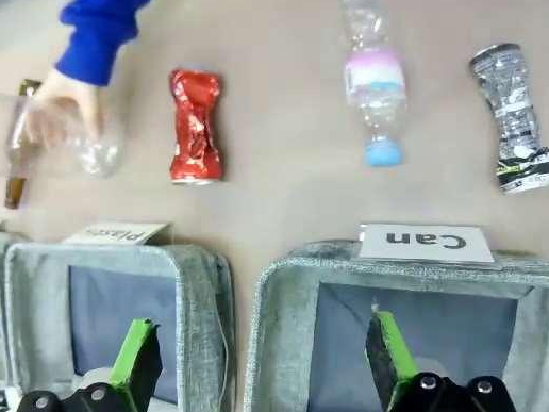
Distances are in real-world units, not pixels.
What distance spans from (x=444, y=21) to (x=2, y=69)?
2.265 feet

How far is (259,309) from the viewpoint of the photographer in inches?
11.97

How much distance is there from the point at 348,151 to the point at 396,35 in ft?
0.427

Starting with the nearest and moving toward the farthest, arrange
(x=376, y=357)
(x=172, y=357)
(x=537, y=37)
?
(x=376, y=357) < (x=537, y=37) < (x=172, y=357)

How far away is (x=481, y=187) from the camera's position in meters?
0.328

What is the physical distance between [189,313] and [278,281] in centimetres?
8.4

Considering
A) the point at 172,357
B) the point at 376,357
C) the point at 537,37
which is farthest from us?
the point at 172,357

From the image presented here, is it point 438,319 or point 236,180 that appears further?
point 236,180

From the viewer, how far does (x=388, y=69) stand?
0.308 metres

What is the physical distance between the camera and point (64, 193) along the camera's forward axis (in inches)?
19.12

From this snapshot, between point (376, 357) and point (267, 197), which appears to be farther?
point (267, 197)

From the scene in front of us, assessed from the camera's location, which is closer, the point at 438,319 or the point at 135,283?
the point at 438,319

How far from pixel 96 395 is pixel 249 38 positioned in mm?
389

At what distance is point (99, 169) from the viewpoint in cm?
44.4

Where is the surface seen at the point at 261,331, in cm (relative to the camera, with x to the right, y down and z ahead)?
(-1.1, 10.6, 31.5)

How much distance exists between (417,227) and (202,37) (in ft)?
1.022

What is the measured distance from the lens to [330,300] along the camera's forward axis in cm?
36.4

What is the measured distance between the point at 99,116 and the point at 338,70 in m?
0.255

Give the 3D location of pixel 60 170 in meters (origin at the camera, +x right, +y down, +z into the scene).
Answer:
(-0.243, -0.042, 0.392)

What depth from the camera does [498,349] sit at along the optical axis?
31.2 cm

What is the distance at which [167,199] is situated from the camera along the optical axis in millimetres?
430

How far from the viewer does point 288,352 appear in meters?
0.371

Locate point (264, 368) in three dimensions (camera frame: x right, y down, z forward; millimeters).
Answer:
(-8, 151, 338)
